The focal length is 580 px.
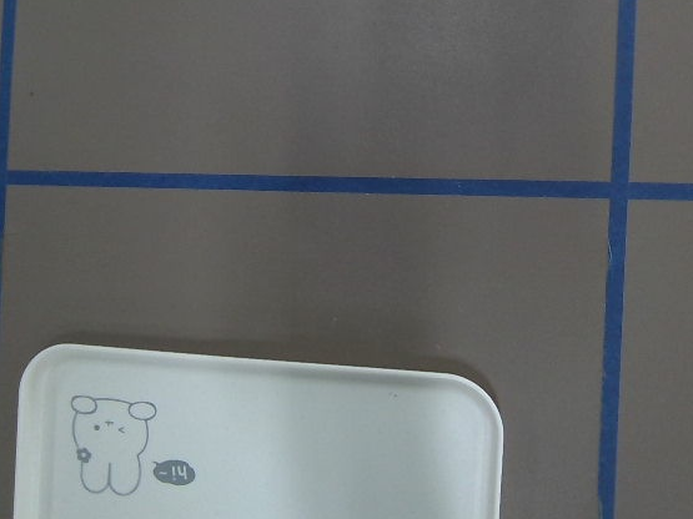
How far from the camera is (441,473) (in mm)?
352

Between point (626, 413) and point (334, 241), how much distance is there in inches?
8.02

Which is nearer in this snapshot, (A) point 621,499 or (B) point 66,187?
(A) point 621,499

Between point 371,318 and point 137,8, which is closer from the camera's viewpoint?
point 371,318

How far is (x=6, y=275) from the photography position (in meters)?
0.401

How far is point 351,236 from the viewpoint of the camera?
36.4 centimetres

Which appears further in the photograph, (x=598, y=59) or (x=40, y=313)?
(x=40, y=313)

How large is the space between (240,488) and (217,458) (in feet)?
0.078

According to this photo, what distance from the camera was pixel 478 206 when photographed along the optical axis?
1.152 feet

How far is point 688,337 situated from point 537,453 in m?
0.112

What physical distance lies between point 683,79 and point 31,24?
0.422 m

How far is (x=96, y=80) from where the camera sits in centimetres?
39.0

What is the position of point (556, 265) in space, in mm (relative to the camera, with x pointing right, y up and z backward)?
(126, -3, -344)

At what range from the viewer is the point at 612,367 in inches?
13.34

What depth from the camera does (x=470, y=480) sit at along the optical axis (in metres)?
0.349

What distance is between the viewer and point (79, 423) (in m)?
0.388

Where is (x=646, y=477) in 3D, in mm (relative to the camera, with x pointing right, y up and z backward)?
(177, -129, -336)

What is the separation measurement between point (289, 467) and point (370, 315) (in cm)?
11.0

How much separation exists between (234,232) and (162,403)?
0.121m

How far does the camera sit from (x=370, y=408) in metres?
0.358

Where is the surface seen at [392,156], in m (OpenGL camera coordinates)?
(0.029, 0.064, -0.359)
